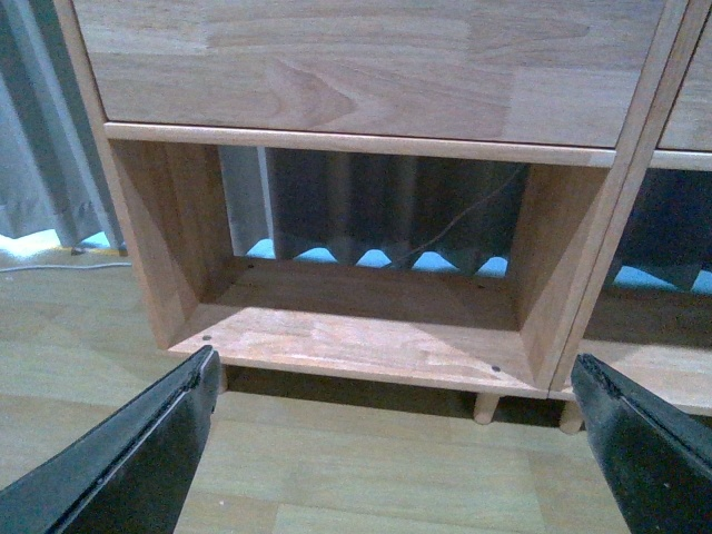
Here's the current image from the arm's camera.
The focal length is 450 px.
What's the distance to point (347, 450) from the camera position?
It's 68 cm away.
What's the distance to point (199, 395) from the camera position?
It's 9 cm away.
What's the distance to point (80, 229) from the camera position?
It's 109 cm away.
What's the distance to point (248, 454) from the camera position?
It's 67 cm away.
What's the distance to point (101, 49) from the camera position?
It's 46 cm away.
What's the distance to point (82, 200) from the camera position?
It's 106 cm away.
